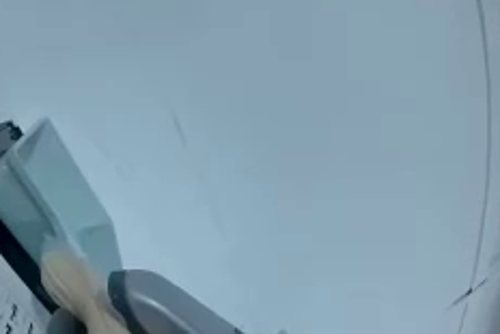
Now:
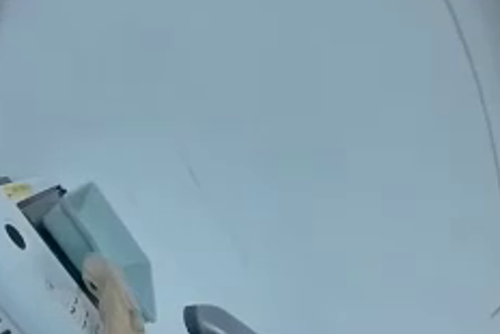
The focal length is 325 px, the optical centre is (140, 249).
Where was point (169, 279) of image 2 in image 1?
[134, 236]
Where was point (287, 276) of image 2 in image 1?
[261, 246]
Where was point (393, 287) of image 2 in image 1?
[363, 269]
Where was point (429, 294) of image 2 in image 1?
[396, 279]
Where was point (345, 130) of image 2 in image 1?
[348, 98]
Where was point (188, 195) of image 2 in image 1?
[167, 144]
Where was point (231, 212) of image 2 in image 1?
[212, 170]
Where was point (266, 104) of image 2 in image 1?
[268, 54]
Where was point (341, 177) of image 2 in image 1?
[334, 149]
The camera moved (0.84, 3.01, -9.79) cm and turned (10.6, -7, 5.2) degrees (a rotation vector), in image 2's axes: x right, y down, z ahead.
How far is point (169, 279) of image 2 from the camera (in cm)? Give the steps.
In image 1: (134, 236)
Lens distortion: small
Corrected for the turn = (134, 236) rotated by (-10.6, 7, -5.2) degrees = (176, 295)
Parallax in y = 295 - 279 = 16 px
Pixels from centre = 295 - 249 = 46 px
Depth = (focal length * move down - pixels from centre * move ahead) / parallax = (325 * 3.01 - 46 * (-9.79)) / 16 = (978.25 - (-450.34)) / 16 = 1428.59 / 16 = 89.3 cm
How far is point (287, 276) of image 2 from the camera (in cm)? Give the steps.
In image 1: (261, 246)
Lens distortion: too large to triangulate
Estimated depth ≈ 91.5 cm
